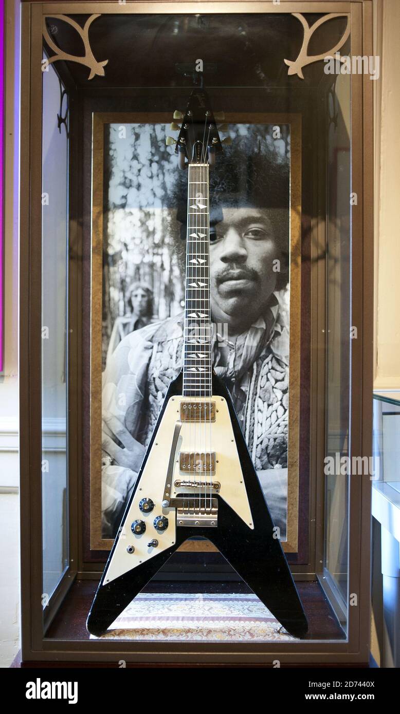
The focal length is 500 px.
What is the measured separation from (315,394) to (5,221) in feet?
3.69

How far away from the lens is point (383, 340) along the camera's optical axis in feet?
5.43

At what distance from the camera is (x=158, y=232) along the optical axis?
139 cm

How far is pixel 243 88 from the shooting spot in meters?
1.31

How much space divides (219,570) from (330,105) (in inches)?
48.6

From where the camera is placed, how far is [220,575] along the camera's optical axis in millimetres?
1342

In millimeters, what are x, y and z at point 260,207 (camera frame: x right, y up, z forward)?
(169, 415, 1372)

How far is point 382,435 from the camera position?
4.12 ft

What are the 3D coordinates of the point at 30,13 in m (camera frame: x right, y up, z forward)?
(-0.38, 0.77, 1.11)

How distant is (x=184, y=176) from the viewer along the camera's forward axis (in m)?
1.34

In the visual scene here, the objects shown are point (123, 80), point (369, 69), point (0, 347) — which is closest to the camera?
point (369, 69)

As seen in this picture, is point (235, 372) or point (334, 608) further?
point (235, 372)

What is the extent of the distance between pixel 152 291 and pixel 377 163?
902mm

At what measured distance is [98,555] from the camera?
1390 mm

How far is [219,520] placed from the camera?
1175 mm

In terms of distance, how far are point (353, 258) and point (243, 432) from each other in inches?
21.3

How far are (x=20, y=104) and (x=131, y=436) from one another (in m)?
0.87

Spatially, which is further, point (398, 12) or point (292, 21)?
point (398, 12)

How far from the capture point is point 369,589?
43.0 inches

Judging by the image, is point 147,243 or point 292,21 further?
point 147,243

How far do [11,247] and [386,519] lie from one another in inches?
54.7

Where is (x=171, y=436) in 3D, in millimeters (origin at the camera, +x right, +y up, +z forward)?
(-69, -192, 1196)

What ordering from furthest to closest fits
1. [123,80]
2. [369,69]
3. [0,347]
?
[0,347] > [123,80] > [369,69]
